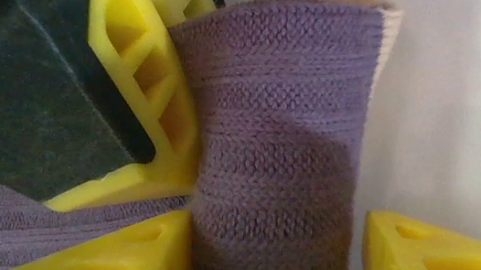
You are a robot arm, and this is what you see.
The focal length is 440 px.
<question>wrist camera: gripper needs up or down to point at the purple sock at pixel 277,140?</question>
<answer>Up.</answer>
